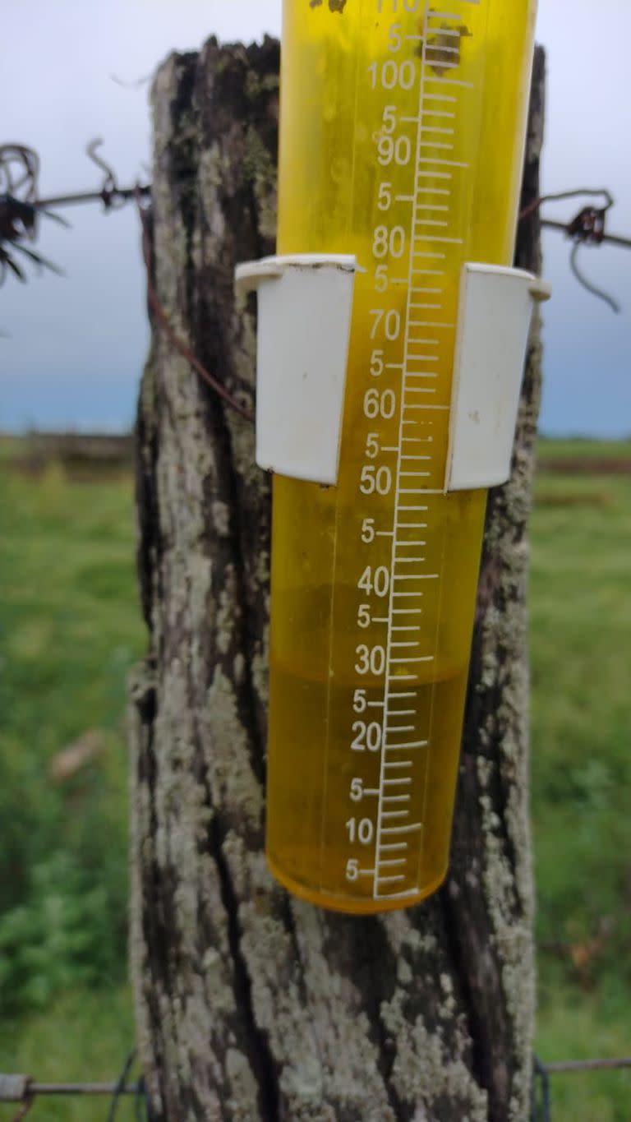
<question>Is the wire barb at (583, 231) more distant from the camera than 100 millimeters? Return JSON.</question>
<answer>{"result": true}</answer>
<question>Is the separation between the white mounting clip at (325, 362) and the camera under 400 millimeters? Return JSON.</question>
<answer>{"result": true}</answer>
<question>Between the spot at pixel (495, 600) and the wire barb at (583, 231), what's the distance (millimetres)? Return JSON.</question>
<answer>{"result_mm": 82}</answer>
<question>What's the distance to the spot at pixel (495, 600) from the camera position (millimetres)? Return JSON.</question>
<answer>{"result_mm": 219}</answer>
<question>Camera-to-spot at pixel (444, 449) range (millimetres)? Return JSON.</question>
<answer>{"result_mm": 182}</answer>
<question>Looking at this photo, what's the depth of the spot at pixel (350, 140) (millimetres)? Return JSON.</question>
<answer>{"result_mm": 173}</answer>
